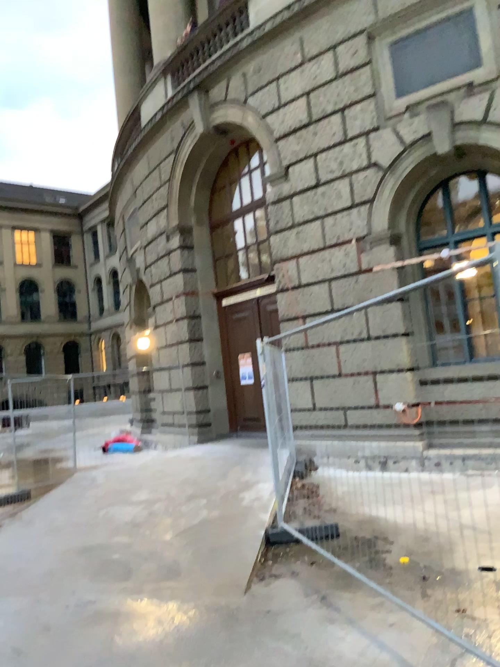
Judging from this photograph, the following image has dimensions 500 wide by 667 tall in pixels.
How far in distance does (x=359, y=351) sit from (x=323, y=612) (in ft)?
5.55

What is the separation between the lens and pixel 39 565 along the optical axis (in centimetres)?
468

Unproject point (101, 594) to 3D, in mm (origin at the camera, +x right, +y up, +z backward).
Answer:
(-1091, -1982, -4098)

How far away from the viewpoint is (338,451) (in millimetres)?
4008

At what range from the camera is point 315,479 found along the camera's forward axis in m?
4.57

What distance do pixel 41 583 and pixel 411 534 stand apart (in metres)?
2.92

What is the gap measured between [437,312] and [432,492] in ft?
3.15

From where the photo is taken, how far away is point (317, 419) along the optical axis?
437 cm

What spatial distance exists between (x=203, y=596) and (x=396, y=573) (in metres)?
1.46

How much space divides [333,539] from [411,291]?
2.23m

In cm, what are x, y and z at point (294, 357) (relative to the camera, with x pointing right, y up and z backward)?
(40, -27, -485)

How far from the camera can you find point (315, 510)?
456cm

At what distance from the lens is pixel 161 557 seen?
15.6 feet

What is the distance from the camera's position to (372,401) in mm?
3467

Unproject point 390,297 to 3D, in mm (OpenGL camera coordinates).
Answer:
(815, 168, -3182)

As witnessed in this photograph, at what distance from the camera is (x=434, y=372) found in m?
2.77

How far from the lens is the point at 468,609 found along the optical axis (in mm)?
3072
